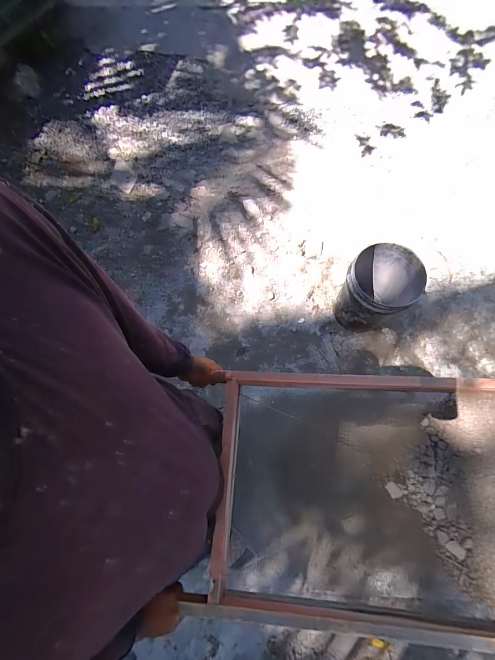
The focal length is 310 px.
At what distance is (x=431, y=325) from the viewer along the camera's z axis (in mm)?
1606

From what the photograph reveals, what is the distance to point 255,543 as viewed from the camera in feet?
4.01

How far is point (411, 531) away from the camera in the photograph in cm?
109.8

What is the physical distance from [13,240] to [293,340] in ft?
4.56

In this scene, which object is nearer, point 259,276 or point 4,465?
point 4,465

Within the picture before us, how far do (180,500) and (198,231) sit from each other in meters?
1.57

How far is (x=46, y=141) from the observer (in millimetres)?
1784

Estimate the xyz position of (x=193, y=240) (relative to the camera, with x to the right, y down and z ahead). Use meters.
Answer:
(-0.297, -0.496, 1.705)

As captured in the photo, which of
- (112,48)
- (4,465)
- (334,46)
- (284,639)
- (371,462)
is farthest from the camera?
(334,46)

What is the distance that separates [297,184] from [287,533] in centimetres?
181.5

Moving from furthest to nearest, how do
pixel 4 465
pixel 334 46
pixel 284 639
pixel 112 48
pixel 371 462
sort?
pixel 334 46 > pixel 112 48 > pixel 284 639 > pixel 371 462 > pixel 4 465

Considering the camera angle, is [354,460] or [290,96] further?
[290,96]

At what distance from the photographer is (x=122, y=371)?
28.0 cm

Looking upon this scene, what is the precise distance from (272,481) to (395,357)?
33.27 inches

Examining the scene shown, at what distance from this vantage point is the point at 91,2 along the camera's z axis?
1.84 metres

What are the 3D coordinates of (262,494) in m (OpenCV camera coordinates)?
(0.062, 0.701, 1.317)

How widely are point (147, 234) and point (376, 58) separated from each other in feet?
6.46

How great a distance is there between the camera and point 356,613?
561mm

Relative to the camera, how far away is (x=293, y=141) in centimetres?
192.7

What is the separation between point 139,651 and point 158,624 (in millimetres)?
951

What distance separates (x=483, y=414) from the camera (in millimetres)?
676

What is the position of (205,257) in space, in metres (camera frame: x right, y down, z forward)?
(-0.227, -0.393, 1.683)

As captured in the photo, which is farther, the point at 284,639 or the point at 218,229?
the point at 218,229
